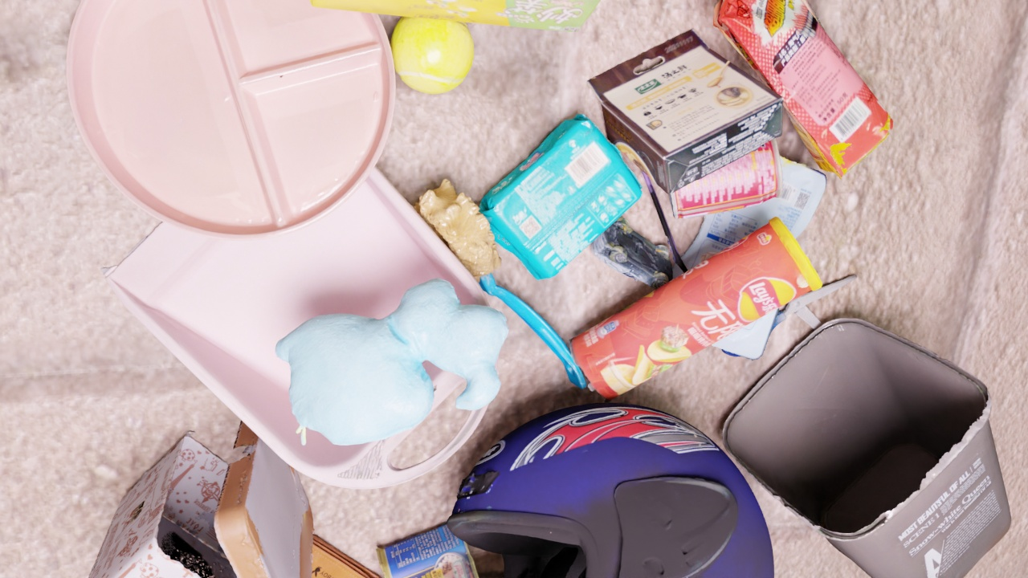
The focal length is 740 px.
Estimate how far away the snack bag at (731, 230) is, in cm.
70.8
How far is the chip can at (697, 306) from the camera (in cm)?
65.7
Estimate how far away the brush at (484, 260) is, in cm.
65.0
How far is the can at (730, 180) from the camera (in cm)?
65.4
